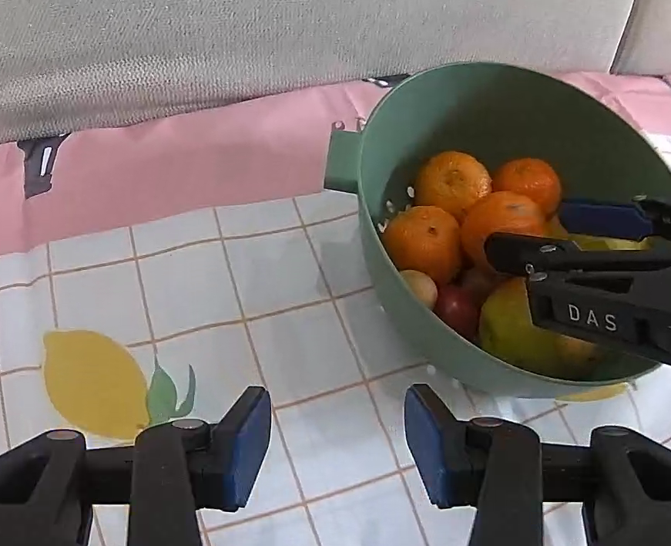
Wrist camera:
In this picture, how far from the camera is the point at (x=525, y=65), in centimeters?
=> 48.2 centimeters
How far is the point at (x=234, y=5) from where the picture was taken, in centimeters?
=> 35.9 centimeters
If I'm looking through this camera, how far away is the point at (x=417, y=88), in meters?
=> 0.297 meters
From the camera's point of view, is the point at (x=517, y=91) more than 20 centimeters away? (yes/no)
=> yes
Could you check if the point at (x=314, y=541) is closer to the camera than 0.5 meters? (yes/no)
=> yes
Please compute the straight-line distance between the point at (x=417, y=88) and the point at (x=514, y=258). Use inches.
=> 4.4 inches
